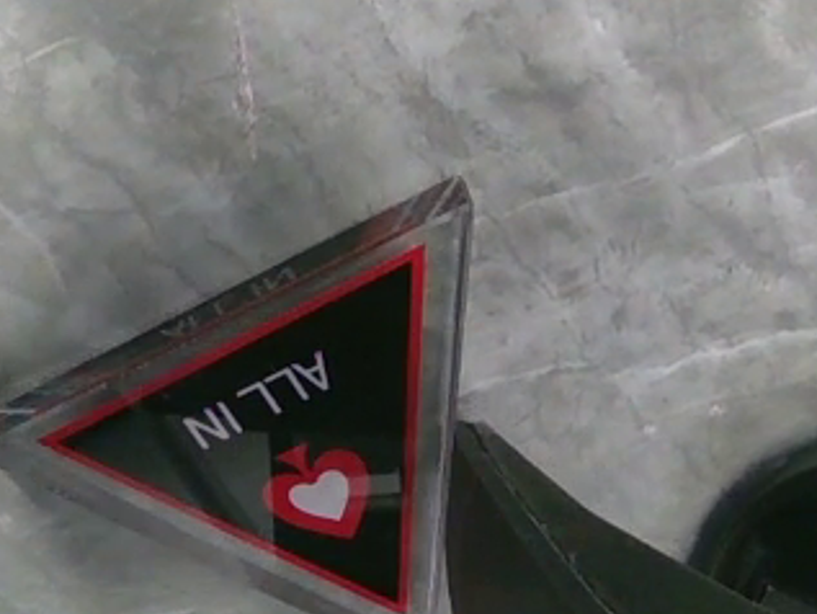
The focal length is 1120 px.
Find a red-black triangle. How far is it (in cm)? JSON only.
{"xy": [264, 442], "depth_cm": 14.4}
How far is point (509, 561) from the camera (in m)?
0.107
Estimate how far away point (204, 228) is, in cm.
14.1
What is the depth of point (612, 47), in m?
0.129
